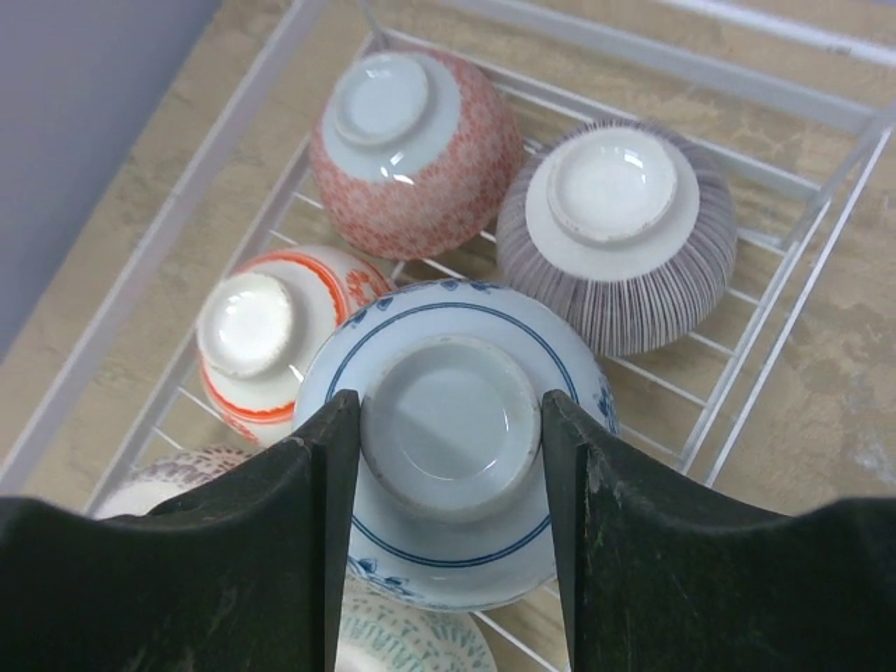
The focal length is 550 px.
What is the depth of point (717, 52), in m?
0.32
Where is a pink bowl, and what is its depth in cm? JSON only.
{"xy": [413, 133], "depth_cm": 24.9}
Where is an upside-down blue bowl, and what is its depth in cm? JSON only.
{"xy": [455, 441], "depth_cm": 14.9}
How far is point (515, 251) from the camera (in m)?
0.24
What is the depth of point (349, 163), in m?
0.26
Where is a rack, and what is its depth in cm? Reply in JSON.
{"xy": [182, 196], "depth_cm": 26.5}
